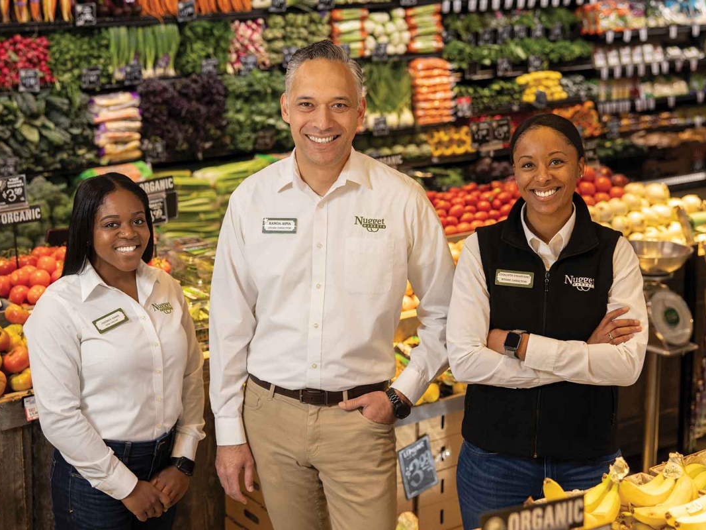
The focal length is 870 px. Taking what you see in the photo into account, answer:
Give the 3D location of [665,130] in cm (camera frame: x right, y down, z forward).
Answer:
(288, -124, 805)

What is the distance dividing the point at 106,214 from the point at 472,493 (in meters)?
1.32

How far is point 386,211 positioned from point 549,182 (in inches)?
17.8

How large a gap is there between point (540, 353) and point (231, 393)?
2.85ft

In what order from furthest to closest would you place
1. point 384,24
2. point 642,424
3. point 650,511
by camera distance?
point 384,24, point 642,424, point 650,511

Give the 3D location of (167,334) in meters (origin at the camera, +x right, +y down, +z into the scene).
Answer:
(-0.55, 0.21, 2.56)

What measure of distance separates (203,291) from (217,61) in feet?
8.20

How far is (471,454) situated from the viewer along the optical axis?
8.25 ft

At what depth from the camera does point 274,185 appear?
7.95 feet

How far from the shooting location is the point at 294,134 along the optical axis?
2.31 metres

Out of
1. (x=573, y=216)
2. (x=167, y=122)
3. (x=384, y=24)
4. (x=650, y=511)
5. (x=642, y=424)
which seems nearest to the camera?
(x=650, y=511)

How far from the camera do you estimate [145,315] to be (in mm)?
2530

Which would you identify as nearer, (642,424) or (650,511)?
(650,511)

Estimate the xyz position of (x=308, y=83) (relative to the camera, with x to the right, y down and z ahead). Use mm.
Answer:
(-115, -471, 2255)

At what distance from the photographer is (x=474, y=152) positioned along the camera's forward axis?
7.14 m

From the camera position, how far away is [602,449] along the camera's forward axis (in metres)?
2.42

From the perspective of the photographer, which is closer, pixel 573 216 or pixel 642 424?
pixel 573 216

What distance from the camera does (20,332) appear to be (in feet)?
10.9

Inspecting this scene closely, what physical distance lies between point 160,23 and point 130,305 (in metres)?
3.66

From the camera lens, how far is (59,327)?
2.40 metres

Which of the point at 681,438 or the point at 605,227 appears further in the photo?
the point at 681,438

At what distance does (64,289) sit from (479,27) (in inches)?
210

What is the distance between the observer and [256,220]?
240cm
